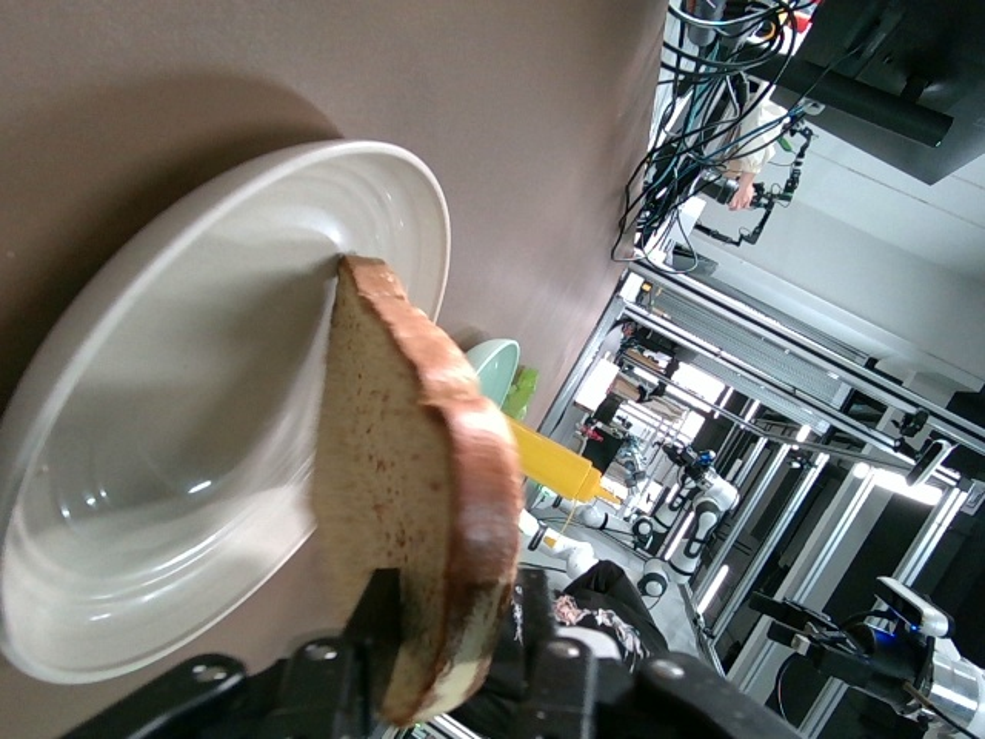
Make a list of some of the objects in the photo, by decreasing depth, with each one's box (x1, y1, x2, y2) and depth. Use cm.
- black monitor: [794, 0, 985, 183], 72.2 cm
- light green bowl: [466, 339, 520, 406], 52.5 cm
- white plate: [0, 142, 449, 682], 18.6 cm

